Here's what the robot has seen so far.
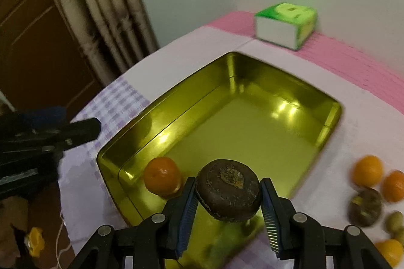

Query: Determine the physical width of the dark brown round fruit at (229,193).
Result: About 3.7 centimeters
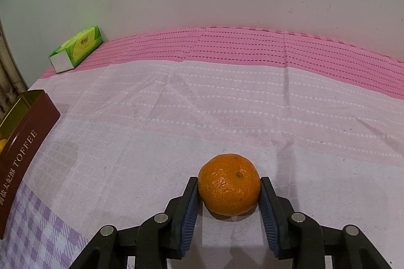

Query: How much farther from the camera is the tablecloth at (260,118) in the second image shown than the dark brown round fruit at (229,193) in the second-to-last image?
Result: 8.4 centimeters
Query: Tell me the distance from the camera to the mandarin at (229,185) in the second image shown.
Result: About 10.1 centimeters
